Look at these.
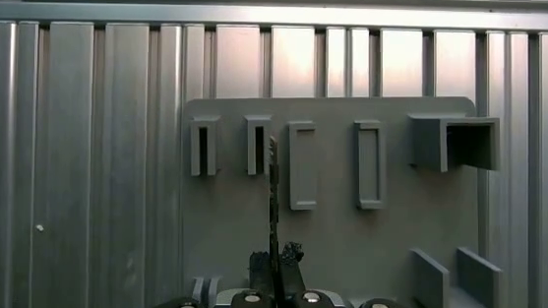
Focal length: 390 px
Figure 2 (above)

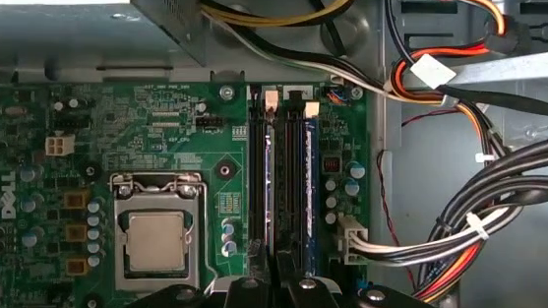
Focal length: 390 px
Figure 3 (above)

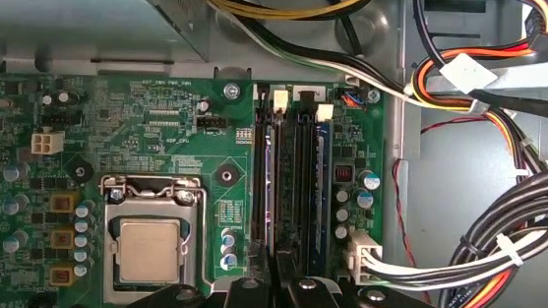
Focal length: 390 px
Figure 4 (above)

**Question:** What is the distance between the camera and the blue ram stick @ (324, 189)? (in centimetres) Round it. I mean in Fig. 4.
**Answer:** 19

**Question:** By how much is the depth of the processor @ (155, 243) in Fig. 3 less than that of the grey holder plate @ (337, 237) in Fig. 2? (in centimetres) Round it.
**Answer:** 6

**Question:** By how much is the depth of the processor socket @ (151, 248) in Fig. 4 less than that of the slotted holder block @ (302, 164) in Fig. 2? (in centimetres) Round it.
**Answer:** 7

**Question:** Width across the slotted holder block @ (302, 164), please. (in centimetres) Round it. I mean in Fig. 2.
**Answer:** 2

